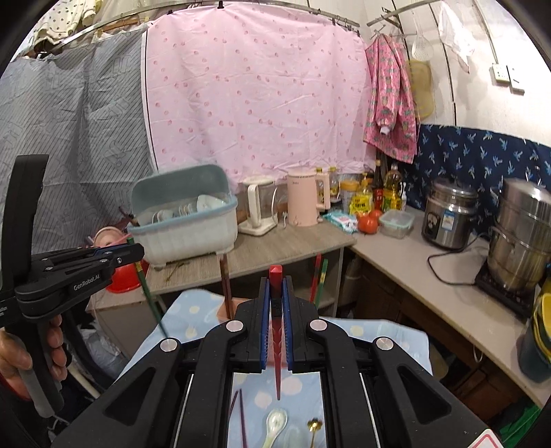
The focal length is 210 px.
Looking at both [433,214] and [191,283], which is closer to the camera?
[191,283]

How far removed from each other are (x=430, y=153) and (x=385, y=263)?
72.5 centimetres

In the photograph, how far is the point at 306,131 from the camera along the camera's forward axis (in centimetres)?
96.7

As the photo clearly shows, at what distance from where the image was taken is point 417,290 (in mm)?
531

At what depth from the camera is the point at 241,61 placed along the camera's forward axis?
2.317ft

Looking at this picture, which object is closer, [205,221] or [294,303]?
[294,303]

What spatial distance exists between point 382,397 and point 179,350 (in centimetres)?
7.0

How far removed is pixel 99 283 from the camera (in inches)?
4.03

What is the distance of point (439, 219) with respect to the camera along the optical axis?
0.67 metres

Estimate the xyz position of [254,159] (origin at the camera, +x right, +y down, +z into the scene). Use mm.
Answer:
(-103, -329, 928)

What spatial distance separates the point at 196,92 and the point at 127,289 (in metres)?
0.85

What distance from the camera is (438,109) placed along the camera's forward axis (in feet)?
2.57

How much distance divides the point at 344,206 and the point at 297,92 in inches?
24.48

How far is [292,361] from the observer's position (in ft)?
0.21

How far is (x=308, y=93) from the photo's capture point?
0.89 meters

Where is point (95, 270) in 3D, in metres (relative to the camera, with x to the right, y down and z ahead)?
(-0.117, 0.025, 0.099)

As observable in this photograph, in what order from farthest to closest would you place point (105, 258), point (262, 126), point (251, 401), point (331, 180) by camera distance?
point (331, 180)
point (262, 126)
point (251, 401)
point (105, 258)
